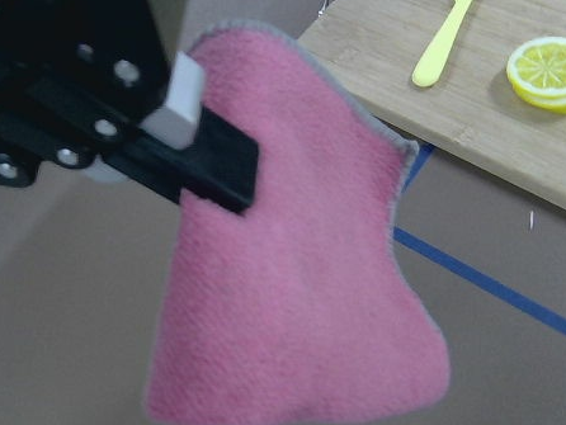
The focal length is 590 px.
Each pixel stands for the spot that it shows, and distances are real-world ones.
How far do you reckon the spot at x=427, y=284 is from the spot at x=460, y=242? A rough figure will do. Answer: 4 centimeters
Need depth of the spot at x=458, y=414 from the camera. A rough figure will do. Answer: 39 centimeters
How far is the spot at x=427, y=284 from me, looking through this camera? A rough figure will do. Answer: 43 centimeters
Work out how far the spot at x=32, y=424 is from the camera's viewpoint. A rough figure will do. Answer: 44 centimeters
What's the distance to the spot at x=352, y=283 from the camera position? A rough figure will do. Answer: 19 centimeters
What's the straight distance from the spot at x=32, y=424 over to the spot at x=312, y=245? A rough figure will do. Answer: 37 centimeters
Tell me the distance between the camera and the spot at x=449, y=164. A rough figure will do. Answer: 48 centimeters
